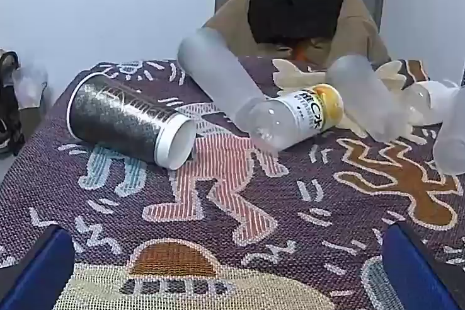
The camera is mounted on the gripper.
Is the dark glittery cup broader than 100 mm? Nope
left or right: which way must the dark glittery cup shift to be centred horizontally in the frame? Right
